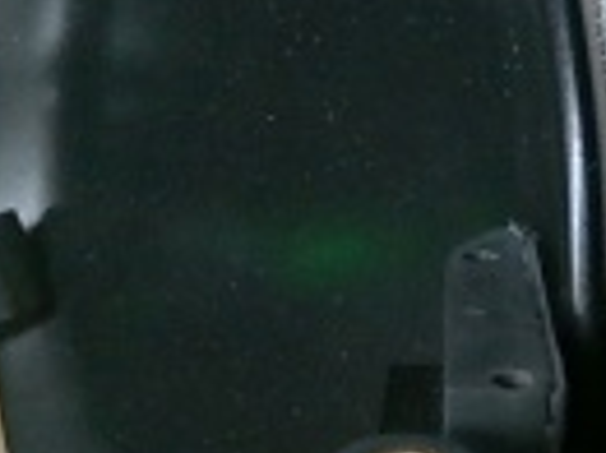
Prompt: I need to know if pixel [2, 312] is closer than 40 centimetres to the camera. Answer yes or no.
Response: Yes.

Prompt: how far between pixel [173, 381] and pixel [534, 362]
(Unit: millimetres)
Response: It's about 143 millimetres.

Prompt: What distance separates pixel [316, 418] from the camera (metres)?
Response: Somewhere near 0.174 metres.

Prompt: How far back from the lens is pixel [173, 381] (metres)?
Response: It's roughly 0.212 metres from the lens.

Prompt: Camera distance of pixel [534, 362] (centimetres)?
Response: It's about 7.7 centimetres away.

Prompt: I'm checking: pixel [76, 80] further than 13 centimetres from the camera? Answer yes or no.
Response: Yes.

